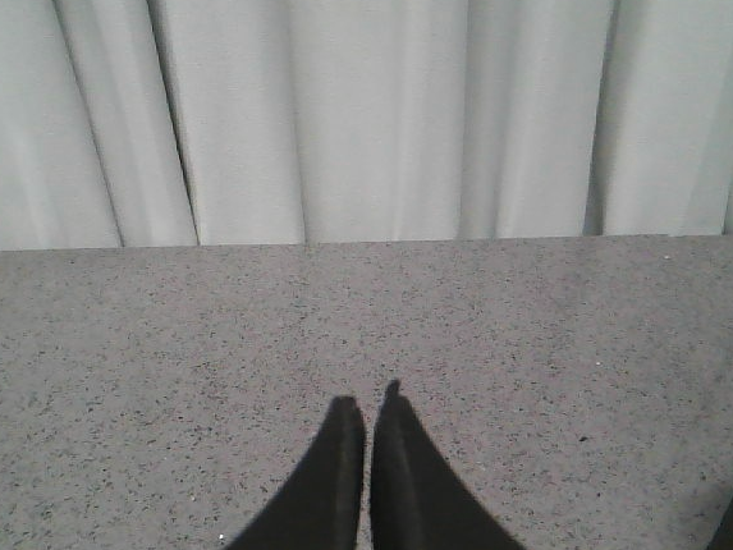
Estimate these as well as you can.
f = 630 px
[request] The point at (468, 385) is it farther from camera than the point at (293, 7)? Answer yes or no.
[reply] No
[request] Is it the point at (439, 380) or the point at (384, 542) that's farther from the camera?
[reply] The point at (439, 380), I'd say.
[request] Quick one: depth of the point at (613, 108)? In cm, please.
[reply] Somewhere near 61.5 cm.
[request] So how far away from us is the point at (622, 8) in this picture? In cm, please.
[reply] 57.3 cm or so.
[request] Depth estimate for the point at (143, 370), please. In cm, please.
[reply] Looks like 47.2 cm.
